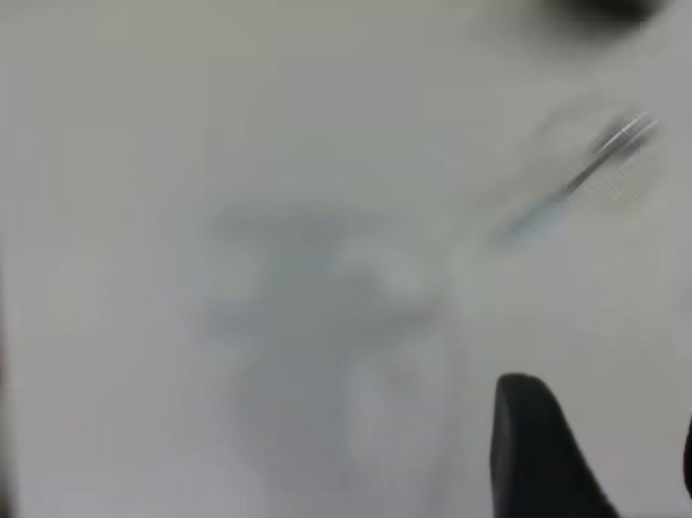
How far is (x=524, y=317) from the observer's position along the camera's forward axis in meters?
0.51

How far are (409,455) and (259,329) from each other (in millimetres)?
145

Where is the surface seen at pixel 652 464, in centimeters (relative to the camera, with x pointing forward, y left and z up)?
(51.0, -22.6, -15.1)

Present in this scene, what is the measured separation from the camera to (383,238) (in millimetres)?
515

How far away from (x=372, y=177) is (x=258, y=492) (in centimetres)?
24.8

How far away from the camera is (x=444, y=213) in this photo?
51.5cm

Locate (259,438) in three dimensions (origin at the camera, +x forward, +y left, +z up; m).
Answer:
(0.514, 0.063, -0.133)

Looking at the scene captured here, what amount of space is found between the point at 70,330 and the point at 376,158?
25.8cm

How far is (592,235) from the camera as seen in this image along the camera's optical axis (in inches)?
20.19

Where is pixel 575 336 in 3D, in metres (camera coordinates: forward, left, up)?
(0.512, -0.170, -0.058)

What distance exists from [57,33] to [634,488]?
539 mm

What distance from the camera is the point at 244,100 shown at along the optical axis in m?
0.52

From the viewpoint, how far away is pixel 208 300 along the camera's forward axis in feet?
1.69

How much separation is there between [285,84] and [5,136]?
0.682 ft

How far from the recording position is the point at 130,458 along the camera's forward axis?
1.687 ft

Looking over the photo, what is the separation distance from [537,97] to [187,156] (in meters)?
0.26

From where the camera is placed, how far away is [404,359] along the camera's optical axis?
20.20 inches

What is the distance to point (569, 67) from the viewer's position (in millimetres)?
517
